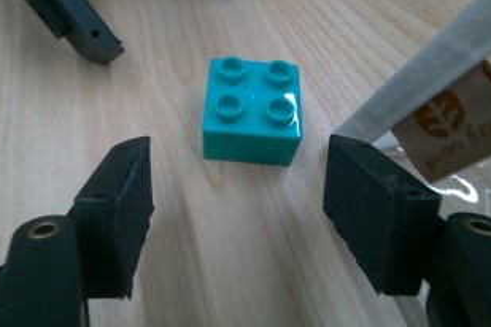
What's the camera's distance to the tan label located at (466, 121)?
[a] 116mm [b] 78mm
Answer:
[b]
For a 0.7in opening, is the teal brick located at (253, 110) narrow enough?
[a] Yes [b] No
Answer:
[b]
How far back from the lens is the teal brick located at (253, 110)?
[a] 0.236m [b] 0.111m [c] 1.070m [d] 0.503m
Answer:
[b]
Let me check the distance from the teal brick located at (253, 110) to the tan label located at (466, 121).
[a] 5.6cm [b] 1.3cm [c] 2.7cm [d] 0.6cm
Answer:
[a]
